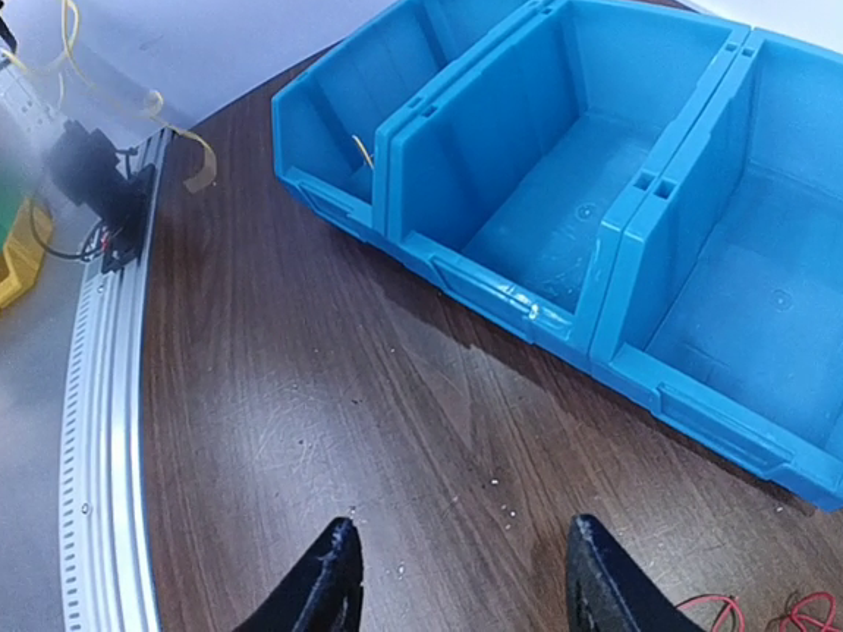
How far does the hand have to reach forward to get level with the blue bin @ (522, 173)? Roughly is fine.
13 inches
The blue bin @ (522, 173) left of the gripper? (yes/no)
No
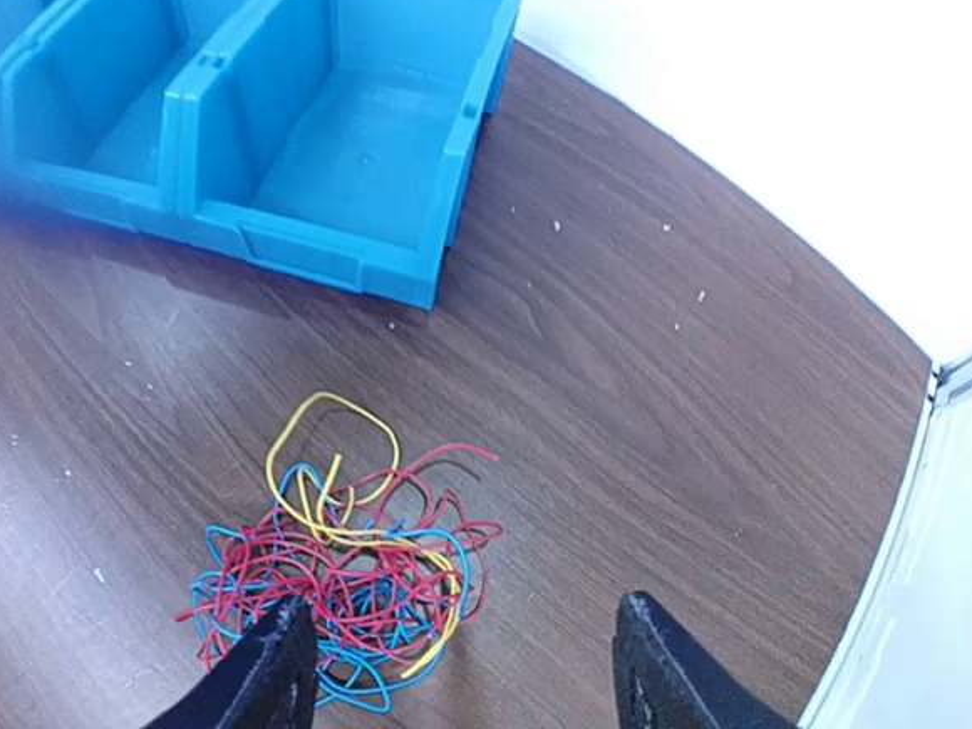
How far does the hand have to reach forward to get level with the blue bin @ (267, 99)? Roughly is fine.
12 inches
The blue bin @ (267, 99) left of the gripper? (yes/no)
Yes
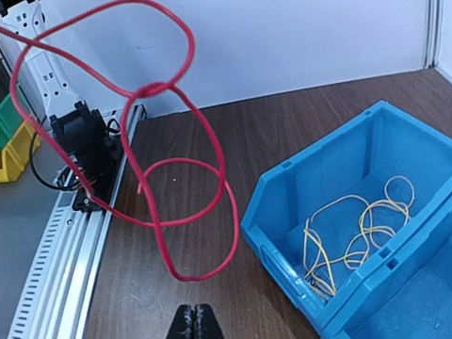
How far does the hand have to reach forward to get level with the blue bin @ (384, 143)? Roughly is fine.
11 inches
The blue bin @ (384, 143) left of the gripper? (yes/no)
No
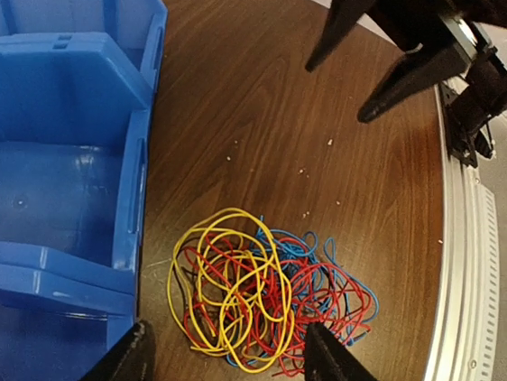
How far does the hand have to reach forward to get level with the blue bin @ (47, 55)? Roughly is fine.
5 inches
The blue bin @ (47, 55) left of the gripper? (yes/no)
Yes
